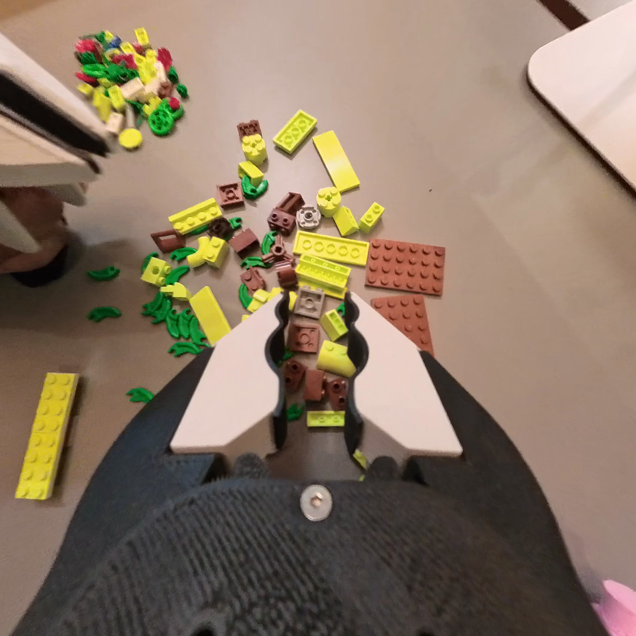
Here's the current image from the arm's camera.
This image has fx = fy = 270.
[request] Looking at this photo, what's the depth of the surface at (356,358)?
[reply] 0.107 m
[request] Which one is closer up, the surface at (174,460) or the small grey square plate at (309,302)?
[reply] the surface at (174,460)
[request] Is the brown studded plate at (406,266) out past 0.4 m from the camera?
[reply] nope
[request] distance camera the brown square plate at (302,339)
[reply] 0.161 m
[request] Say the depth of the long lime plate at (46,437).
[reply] 0.145 m
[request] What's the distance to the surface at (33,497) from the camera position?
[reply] 0.139 m
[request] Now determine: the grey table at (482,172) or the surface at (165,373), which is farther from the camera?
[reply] the grey table at (482,172)
